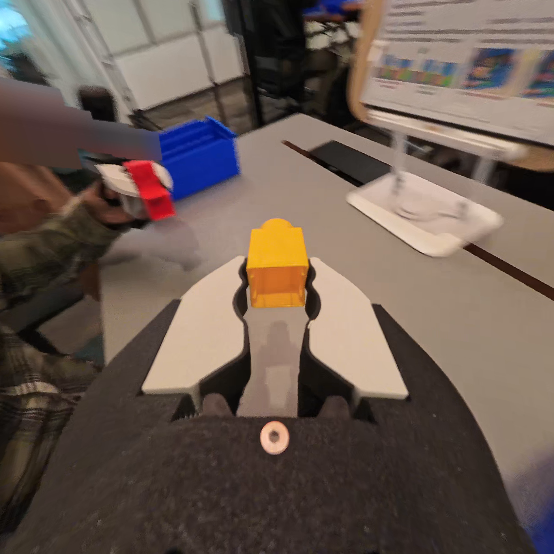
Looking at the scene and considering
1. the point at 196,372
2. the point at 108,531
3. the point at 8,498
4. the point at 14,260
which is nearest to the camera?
the point at 108,531

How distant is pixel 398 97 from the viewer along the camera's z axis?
345 mm

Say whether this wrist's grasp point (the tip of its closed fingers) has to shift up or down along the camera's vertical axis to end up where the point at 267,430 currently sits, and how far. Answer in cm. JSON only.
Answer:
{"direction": "down", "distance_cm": 4.3}

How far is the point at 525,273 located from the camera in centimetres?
33.8

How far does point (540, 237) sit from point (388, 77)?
0.35 m

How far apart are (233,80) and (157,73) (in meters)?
1.33

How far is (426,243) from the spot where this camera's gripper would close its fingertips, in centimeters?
36.1

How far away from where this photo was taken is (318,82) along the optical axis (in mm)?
3420

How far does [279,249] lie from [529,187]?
1.24 meters

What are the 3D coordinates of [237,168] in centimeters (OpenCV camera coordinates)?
(-10.9, -30.1, 64.3)

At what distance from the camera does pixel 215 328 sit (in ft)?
0.26

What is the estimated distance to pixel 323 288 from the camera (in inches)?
3.99

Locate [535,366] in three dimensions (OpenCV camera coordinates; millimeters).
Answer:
(297, 103, 268)

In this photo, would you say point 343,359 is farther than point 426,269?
No

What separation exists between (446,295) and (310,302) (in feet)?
1.09

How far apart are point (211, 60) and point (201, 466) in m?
5.64

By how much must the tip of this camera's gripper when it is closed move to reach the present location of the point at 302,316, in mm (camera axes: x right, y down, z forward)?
(40, 70, 211)

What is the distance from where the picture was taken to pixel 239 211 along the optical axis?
0.55 metres

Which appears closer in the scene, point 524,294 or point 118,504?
point 118,504

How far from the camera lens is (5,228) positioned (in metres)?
0.68

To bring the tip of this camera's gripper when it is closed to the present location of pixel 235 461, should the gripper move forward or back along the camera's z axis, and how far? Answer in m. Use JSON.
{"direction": "back", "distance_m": 0.098}

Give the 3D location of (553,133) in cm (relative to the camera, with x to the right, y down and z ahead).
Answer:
(28.2, -14.7, 23.7)

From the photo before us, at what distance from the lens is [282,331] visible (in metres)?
0.35

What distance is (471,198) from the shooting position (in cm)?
38.0

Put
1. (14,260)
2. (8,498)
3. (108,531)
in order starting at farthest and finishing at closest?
(14,260), (8,498), (108,531)

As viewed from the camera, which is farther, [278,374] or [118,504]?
[278,374]

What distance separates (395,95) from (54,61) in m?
5.05
